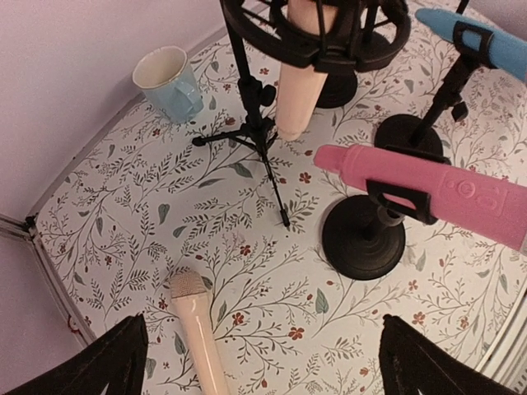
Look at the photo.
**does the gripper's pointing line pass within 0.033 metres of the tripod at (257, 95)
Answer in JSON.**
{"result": false}

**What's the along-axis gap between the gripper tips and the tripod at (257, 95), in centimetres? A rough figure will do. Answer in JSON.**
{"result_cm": 22}

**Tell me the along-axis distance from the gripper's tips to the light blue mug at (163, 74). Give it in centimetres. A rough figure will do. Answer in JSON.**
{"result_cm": 36}

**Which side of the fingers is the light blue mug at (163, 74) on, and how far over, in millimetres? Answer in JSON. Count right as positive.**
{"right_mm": -150}

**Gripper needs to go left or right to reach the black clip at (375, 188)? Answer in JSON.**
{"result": "right"}

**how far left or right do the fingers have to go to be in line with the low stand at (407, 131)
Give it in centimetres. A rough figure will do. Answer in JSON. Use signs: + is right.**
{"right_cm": 22}

